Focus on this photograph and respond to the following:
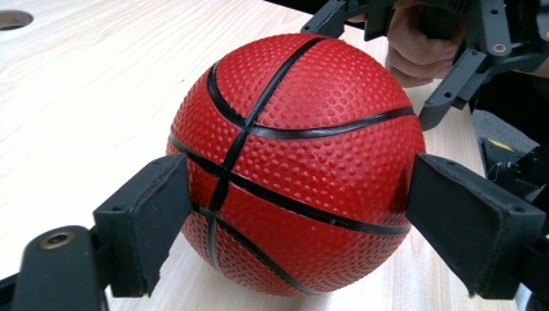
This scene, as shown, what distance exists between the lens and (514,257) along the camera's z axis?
60 mm

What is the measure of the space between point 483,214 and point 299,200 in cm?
4.4

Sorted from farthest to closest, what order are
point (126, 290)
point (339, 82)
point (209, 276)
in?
point (209, 276) → point (339, 82) → point (126, 290)

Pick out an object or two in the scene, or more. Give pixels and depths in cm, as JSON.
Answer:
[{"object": "ball", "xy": [298, 161], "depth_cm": 8.2}]

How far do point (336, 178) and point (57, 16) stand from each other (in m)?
0.405

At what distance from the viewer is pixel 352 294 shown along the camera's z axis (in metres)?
0.171

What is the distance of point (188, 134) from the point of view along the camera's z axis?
0.314ft

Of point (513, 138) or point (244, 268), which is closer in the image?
point (244, 268)

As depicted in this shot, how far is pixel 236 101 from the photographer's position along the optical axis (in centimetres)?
8.9

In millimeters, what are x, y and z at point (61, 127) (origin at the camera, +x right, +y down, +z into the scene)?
(-170, -22, 222)

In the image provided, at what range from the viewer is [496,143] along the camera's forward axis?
4.335 ft

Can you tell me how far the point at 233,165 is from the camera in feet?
0.279

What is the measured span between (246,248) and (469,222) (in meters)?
0.062

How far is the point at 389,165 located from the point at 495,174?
1.467m

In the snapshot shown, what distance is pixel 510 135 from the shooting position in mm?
1420

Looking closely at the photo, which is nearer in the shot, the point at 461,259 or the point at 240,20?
the point at 461,259

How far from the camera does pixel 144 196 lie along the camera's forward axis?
0.222ft

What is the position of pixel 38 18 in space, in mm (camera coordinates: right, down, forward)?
(-269, -156, 318)
